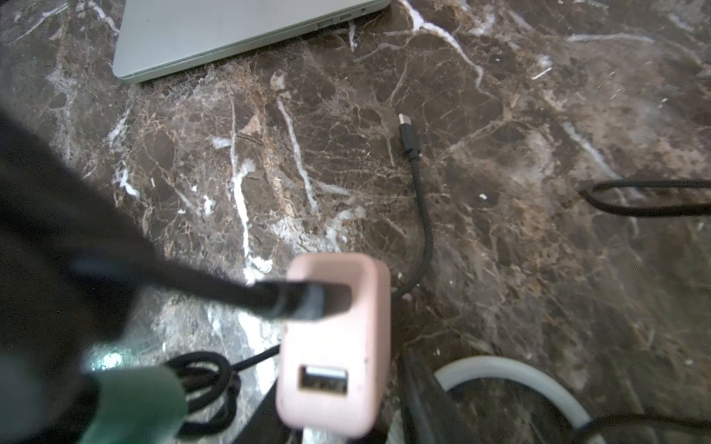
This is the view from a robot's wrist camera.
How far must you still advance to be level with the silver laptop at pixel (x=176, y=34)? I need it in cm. Still 15.9 cm.
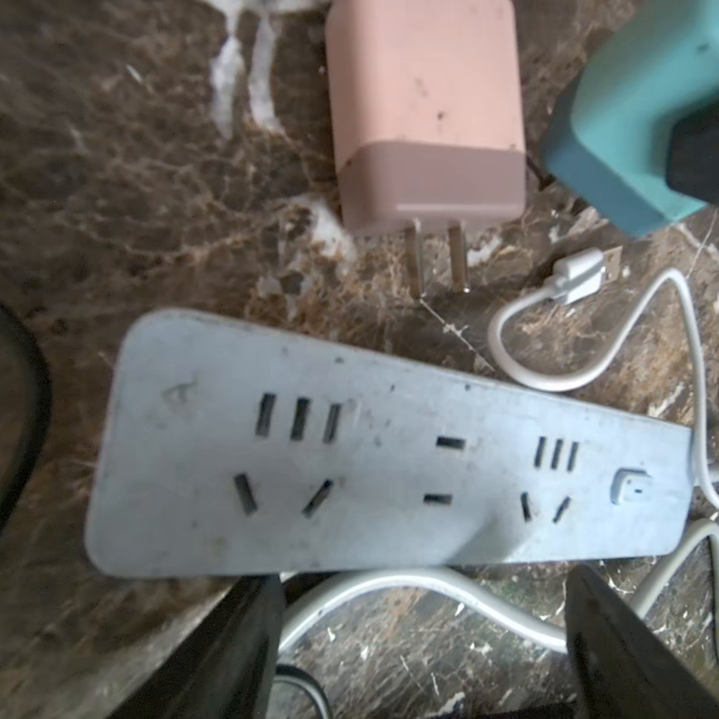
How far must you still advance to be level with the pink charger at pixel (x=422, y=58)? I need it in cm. Still 3.6 cm.
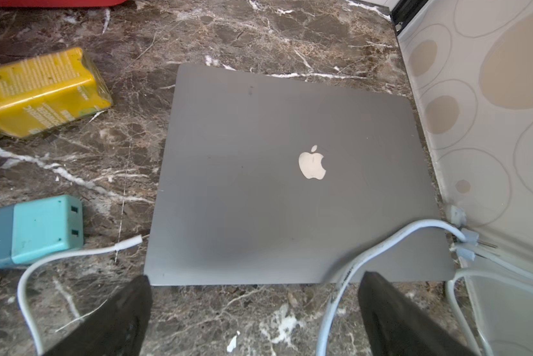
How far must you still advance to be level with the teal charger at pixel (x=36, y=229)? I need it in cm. Still 5.9 cm.
